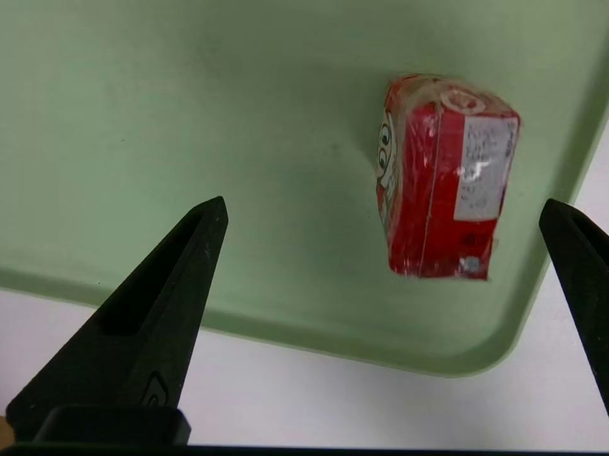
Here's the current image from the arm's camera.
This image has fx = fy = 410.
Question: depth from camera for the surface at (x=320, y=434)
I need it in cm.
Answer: 28.0

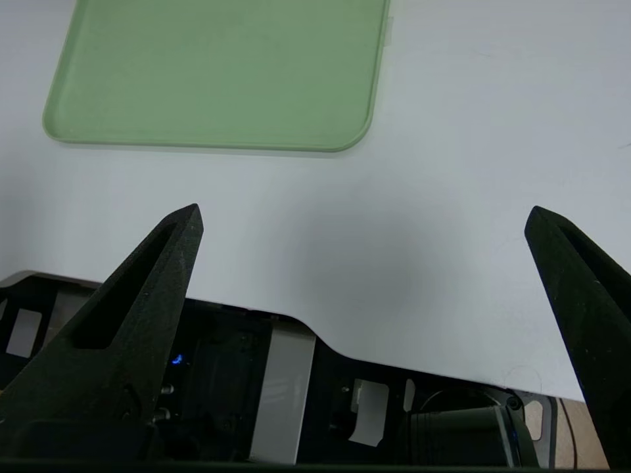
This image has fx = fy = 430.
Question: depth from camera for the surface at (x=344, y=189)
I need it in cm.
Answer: 36.7

